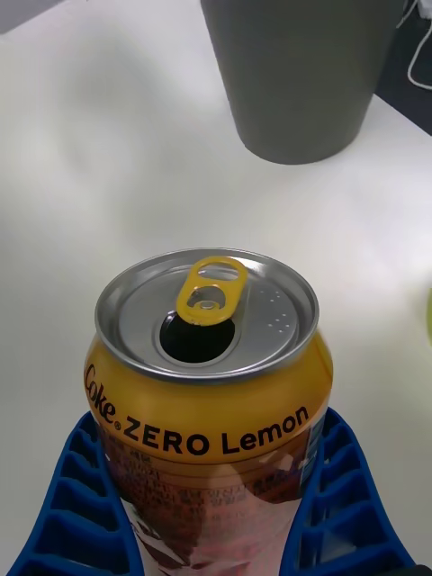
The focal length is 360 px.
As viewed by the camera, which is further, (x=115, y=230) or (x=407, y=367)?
(x=115, y=230)

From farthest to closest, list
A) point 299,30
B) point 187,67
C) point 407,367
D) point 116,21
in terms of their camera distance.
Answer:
point 116,21
point 187,67
point 407,367
point 299,30

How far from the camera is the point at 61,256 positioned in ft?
1.430

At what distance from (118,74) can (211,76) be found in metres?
0.165

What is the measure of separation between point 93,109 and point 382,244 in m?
0.473

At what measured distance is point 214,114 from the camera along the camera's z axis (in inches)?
19.55

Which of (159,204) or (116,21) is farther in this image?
(116,21)

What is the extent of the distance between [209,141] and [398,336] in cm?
33.7

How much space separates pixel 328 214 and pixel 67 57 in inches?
22.16

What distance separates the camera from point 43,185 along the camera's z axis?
49.4cm

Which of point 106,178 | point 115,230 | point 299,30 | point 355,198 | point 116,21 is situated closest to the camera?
point 299,30

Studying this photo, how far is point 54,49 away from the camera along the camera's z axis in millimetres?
642

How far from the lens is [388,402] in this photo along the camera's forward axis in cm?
30.5

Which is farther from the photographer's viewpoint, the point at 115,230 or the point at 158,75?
the point at 158,75

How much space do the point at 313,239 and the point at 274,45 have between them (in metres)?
0.185

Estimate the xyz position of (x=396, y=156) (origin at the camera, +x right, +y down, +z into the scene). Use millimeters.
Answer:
(212, -155, 404)

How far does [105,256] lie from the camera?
42.6 centimetres

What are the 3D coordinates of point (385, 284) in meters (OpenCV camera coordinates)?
(0.171, -0.006, 0.347)

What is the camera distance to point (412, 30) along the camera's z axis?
154.2cm

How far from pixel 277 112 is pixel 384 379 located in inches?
10.95

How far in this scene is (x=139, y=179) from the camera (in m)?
0.472

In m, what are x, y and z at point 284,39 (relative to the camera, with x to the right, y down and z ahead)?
(0.058, -0.203, 0.282)

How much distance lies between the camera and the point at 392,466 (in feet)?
0.939
